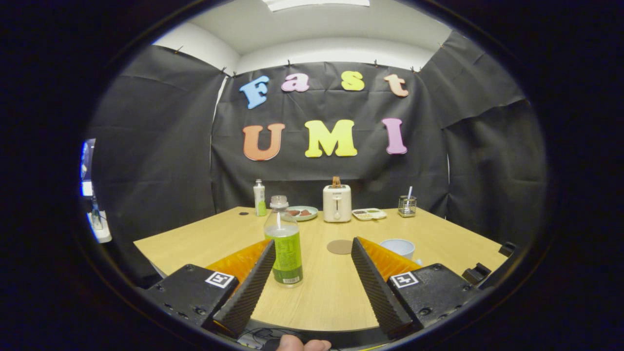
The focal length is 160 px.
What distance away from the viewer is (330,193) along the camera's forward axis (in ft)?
2.139

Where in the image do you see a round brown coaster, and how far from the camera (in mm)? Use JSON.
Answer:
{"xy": [340, 246], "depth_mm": 403}

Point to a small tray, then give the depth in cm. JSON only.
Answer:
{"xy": [369, 214], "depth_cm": 69.3}

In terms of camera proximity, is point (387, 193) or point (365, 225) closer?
point (365, 225)

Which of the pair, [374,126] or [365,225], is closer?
[365,225]

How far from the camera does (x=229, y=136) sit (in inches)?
37.26

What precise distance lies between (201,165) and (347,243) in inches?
39.47

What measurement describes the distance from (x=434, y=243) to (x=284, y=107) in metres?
1.174

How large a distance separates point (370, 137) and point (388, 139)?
12.7cm

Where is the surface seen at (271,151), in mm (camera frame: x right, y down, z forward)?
(-288, -199, 972)

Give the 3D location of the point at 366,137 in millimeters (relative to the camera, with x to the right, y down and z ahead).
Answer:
(321, -304, 936)

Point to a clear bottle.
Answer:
(284, 242)

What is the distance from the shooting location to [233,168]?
93.6 centimetres

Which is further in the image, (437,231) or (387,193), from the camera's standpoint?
(387,193)

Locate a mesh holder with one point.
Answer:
(407, 205)

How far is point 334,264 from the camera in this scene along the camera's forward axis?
0.310 m

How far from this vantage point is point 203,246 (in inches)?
12.95

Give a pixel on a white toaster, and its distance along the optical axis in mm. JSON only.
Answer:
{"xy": [337, 203], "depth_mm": 648}

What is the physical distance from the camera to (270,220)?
0.242m

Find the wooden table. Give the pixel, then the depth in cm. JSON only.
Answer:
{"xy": [204, 239], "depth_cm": 38.6}

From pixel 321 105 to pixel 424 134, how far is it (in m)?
0.780

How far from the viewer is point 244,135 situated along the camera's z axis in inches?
38.35

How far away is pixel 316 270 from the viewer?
287mm
